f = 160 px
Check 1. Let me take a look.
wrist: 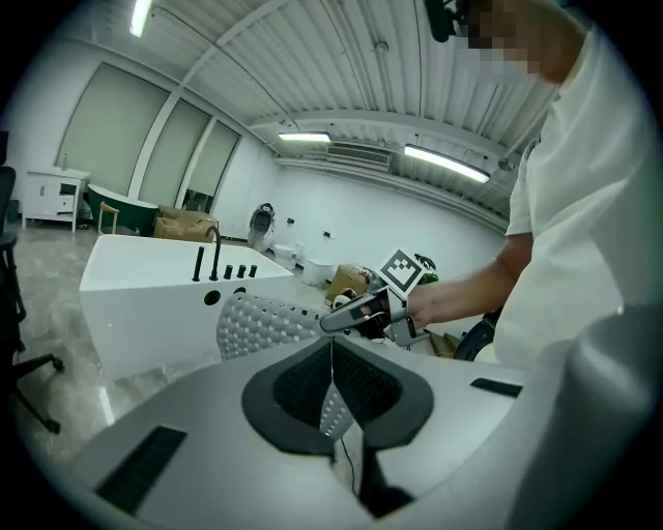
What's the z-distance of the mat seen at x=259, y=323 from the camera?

Approx. 0.28 meters.

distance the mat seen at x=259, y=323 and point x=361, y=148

Approx. 3.21 meters.

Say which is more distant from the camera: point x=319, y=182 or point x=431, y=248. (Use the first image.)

Point x=319, y=182.

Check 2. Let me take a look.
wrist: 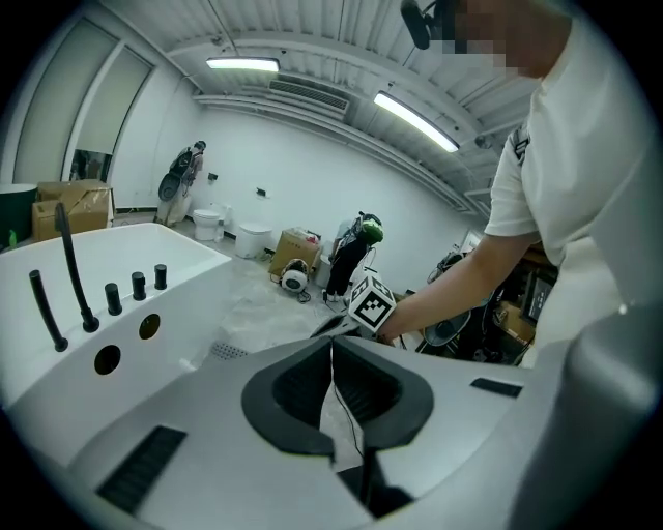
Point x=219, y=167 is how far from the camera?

Approx. 2.37 meters.

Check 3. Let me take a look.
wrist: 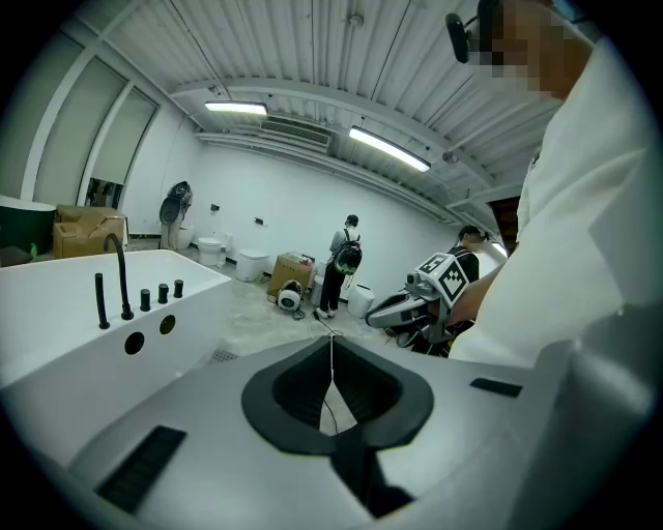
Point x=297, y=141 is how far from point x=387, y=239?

Approx. 2.60 meters.

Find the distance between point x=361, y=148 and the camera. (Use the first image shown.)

Approx. 2.48 meters.

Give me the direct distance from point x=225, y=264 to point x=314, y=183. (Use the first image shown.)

Approx. 3.36 meters.

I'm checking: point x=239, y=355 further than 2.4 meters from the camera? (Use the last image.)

No.

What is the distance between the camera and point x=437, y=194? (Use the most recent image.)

Approx. 2.73 meters.

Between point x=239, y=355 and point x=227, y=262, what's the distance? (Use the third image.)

Approx. 2.46 meters.

